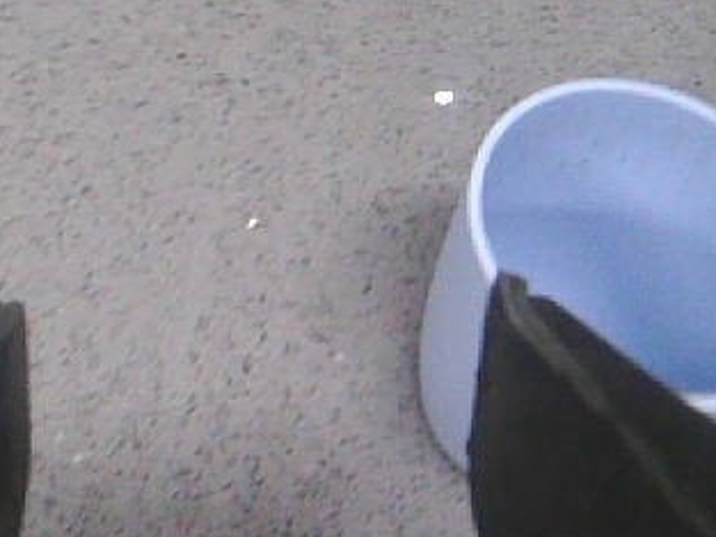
Out of pixel [637, 97] and pixel [383, 151], the one further from the camera is pixel [383, 151].
The estimated depth of pixel [19, 119] from the camera is 35.3 cm.
The real-world distance between pixel [385, 325] and pixel [618, 197] is approximately 8.2 cm.
Between pixel [442, 90] and pixel [618, 197], the one that comes first in depth is pixel [618, 197].
The estimated distance from pixel [442, 90] to pixel [19, 119] is 14.4 cm.
